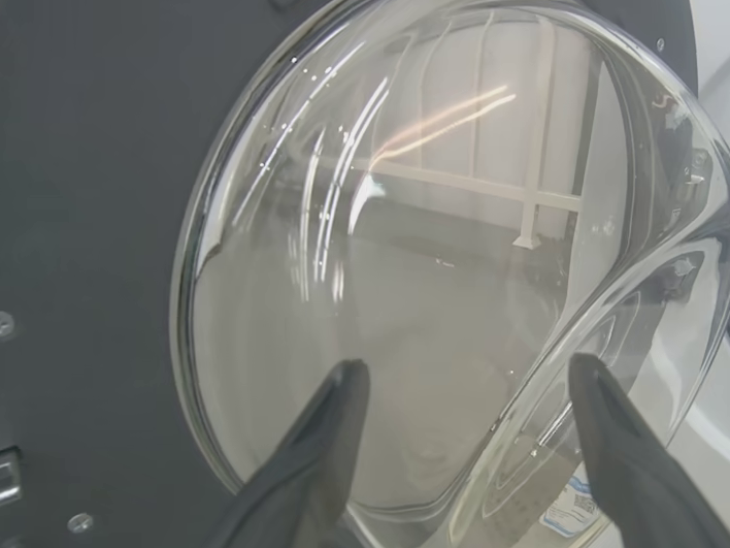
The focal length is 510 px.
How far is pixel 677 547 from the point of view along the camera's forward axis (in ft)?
0.181

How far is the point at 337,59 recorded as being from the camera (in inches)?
6.69

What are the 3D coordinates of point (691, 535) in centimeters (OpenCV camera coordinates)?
(4.0, 3.3, 5.5)

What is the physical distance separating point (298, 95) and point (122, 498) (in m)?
0.152

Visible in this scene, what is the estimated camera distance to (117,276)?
0.561 ft

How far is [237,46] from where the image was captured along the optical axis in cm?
16.1

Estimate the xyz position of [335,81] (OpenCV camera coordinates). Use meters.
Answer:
(-0.009, -0.063, 0.171)

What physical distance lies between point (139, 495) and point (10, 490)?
0.037 meters

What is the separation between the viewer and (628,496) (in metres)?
0.066

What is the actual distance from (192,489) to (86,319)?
2.99 inches

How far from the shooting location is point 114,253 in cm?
16.8

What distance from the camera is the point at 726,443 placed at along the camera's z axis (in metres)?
0.427

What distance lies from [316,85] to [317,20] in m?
0.021

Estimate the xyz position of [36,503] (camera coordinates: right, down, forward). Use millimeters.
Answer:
(-106, 75, 187)

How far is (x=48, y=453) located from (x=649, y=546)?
18.5cm

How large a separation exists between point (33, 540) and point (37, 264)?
0.098m

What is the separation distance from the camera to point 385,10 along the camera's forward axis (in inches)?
6.75

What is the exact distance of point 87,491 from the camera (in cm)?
19.2
